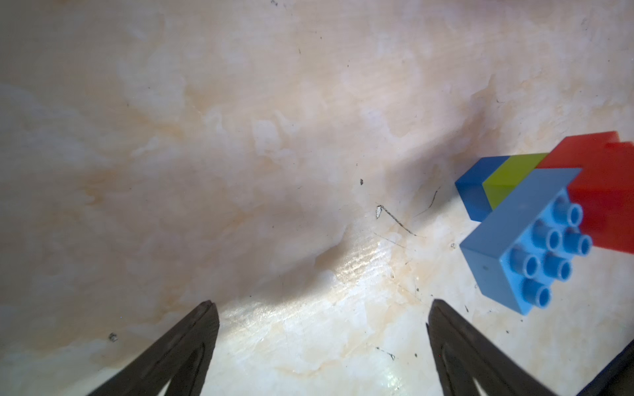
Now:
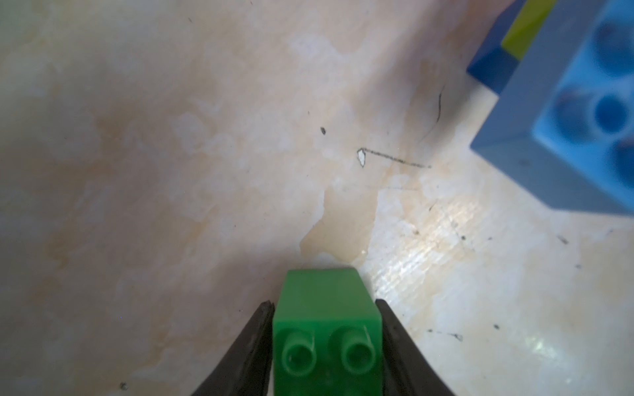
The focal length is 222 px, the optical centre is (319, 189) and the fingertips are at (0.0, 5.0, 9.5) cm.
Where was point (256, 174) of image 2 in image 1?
[304, 193]
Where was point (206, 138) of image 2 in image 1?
[276, 148]
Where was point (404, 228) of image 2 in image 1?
[387, 271]
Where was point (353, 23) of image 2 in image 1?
[406, 118]
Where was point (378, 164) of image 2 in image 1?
[387, 220]
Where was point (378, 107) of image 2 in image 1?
[400, 182]
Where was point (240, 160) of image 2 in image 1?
[296, 177]
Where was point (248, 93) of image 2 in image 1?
[321, 129]
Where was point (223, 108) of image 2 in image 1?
[298, 132]
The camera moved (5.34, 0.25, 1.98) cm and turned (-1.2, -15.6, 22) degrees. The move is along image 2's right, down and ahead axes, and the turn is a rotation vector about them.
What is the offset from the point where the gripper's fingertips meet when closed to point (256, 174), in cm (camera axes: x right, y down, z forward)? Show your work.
Same point in image 1: (304, 193)
Lens distortion: small
With the camera's turn undone = (304, 193) rotated by (1.2, 15.6, -22) degrees = (365, 182)
Parallax in x = 365 - 256 = 109 px
Pixels from centre = 365 - 319 = 46 px
Depth = (focal length * move right - pixels from centre * move ahead) / parallax = (222 * 5.34 - 46 * 1.98) / 109 = (1185.48 - 91.08) / 109 = 1094.4 / 109 = 10.0 cm
Right of the camera = (x - centre x) * depth / focal length = (256 - 319) * 10.0 / 222 = -2.8 cm
Down from the camera = (y - centre y) * depth / focal length = (174 - 189) * 10.0 / 222 = -0.7 cm
From the fingertips = (right, down, depth) - fingertips = (-2.8, -0.7, 10.0) - (0.0, 5.0, 9.5) = (-2.8, -5.7, 0.5) cm
Between the fingers? no
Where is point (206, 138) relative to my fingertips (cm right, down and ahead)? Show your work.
Same point in image 1: (276, 148)
Lens distortion: small
With the camera's turn undone = (276, 148) rotated by (1.2, 15.6, -22) degrees = (323, 152)
Parallax in x = 323 - 206 = 117 px
Pixels from centre = 323 - 319 = 4 px
Depth = (focal length * move right - pixels from centre * move ahead) / parallax = (222 * 5.34 - 4 * 1.98) / 117 = (1185.48 - 7.92) / 117 = 1177.56 / 117 = 10.1 cm
Right of the camera = (x - centre x) * depth / focal length = (206 - 319) * 10.1 / 222 = -5.1 cm
Down from the camera = (y - centre y) * depth / focal length = (138 - 189) * 10.1 / 222 = -2.3 cm
From the fingertips = (right, down, depth) - fingertips = (-5.1, -2.3, 10.1) - (0.0, 5.0, 9.5) = (-5.1, -7.3, 0.6) cm
Between the fingers? no
